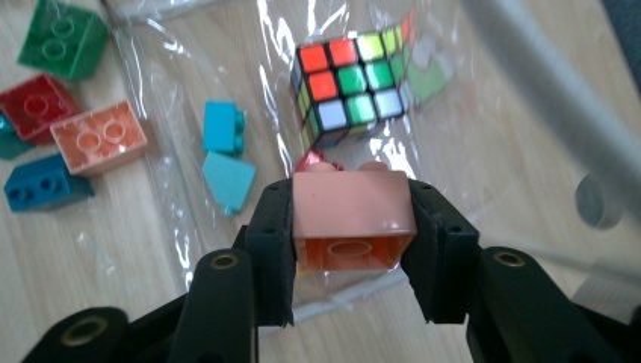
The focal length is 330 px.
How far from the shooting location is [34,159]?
0.703ft

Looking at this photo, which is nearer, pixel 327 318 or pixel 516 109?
pixel 327 318

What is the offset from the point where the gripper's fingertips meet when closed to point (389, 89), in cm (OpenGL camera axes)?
(3.4, 6.5, -8.9)

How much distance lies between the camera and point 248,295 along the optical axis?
5.8 centimetres

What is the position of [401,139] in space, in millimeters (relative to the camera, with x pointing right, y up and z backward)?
(65, 34, -261)

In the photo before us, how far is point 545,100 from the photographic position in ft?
0.948

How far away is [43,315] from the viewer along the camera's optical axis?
0.207 metres

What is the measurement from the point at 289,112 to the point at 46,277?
0.637ft

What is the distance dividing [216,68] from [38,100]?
111mm

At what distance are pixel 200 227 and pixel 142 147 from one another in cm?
6.4

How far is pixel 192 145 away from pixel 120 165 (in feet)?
0.162

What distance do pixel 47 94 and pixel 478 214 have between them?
31.6 cm

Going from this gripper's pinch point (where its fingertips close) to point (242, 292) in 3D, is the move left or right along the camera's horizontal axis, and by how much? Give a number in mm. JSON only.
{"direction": "left", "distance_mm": 23}

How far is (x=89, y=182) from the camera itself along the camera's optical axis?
0.217 m

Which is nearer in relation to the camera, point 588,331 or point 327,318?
point 588,331

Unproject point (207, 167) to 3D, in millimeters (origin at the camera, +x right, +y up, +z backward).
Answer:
(-69, 10, -203)

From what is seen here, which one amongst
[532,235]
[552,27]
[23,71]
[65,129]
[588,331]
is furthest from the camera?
[552,27]

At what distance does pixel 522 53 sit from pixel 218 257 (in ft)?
1.070

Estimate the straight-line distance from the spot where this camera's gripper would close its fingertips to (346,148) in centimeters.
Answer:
14.4

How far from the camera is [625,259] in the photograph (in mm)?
285

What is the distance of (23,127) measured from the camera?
0.197 m

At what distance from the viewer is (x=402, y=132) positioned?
0.858 feet

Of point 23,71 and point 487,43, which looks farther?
point 487,43

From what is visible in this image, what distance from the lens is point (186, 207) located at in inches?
8.97

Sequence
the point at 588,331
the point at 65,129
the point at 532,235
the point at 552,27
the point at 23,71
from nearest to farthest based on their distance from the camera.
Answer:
the point at 588,331, the point at 65,129, the point at 23,71, the point at 532,235, the point at 552,27

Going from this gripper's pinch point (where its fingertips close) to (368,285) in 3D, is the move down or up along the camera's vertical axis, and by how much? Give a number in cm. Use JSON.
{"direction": "down", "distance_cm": 6.6}

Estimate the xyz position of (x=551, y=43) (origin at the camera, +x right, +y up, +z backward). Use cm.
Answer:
(21.1, 12.7, -29.7)
